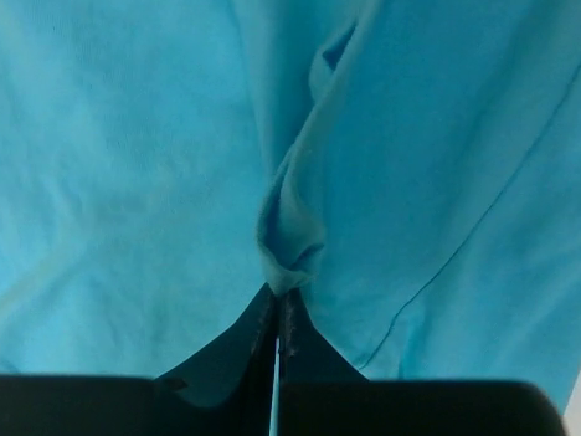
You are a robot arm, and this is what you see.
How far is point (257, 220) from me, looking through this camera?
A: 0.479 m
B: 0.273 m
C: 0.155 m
C: 0.155 m
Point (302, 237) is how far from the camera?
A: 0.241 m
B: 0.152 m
B: 0.152 m
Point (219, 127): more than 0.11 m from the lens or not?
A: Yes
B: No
A: Yes
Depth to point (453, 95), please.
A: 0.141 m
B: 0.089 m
A: 0.141 m
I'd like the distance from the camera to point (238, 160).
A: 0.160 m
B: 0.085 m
A: 0.160 m
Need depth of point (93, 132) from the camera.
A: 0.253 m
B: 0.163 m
B: 0.163 m
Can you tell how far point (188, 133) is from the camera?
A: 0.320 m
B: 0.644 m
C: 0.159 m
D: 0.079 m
C: 0.159 m
